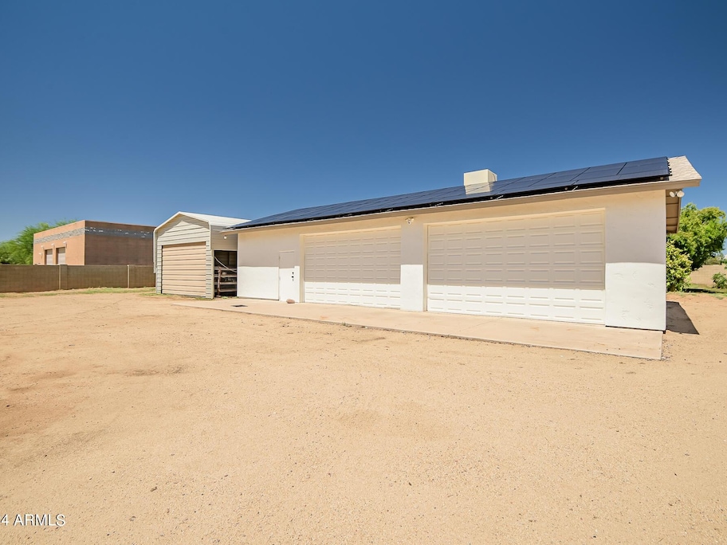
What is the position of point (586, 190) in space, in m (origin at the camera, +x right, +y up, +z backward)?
(5.10, 1.87, -7.67)

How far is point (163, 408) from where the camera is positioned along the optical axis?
3640 millimetres

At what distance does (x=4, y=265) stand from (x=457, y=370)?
90.1 feet

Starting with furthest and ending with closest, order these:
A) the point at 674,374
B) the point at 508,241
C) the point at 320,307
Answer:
the point at 320,307, the point at 508,241, the point at 674,374

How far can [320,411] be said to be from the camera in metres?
3.47

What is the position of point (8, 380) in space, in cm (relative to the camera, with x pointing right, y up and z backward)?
(-435, -133, -452)

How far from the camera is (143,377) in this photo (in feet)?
15.2

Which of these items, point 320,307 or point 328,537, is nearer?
point 328,537

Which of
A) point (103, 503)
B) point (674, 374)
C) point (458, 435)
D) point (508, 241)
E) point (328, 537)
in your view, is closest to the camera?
point (328, 537)

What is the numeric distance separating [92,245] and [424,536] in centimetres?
3861

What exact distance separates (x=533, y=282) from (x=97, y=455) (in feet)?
29.7

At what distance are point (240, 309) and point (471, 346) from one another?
857 centimetres

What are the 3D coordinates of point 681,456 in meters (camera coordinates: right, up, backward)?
(2.33, -1.35, -2.42)

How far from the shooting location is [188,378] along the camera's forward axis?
457 cm

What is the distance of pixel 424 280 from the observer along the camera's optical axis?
427 inches

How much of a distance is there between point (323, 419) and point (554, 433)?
204 centimetres

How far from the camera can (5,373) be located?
4815mm

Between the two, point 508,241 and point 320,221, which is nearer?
point 508,241

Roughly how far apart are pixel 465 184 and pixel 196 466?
1333 centimetres

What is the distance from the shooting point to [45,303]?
46.7 ft

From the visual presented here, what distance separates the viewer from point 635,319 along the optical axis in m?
7.50

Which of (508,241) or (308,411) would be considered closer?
(308,411)

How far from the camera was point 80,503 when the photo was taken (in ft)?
7.03
